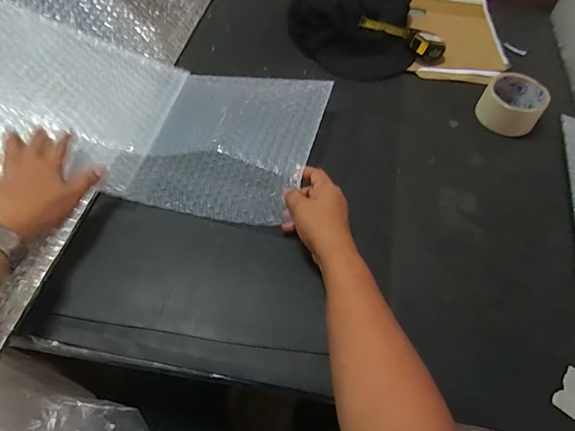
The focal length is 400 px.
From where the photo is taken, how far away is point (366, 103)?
61.6 centimetres

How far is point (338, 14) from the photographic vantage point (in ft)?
2.005

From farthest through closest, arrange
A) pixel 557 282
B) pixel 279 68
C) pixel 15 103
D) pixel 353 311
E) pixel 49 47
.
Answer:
pixel 279 68
pixel 49 47
pixel 15 103
pixel 557 282
pixel 353 311

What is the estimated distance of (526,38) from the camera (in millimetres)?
714

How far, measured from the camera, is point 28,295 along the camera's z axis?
1.378 ft

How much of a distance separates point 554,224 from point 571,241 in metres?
0.027

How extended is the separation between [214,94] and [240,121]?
8.1cm

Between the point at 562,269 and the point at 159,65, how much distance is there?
23.70 inches

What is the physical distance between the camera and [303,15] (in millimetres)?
632

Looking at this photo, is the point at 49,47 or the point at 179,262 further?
the point at 49,47

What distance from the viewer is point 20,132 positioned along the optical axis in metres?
0.490

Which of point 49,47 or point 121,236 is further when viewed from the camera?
point 49,47

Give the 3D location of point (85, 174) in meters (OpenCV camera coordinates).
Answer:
(-0.219, -0.044, 0.451)

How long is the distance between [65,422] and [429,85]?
65.1 centimetres

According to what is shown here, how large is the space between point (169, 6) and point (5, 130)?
0.357 m

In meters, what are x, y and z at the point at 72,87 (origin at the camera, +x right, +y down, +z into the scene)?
(-0.275, -0.164, 0.533)

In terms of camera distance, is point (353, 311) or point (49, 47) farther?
point (49, 47)

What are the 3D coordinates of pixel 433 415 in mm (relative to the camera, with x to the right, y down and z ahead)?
(106, 145, 283)

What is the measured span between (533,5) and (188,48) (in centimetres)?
66.4

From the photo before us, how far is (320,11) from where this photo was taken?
24.16 inches

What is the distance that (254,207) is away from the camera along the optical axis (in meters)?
0.484

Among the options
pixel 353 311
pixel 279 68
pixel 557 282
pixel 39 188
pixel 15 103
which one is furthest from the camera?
pixel 279 68

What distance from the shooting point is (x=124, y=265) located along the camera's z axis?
44.7 cm
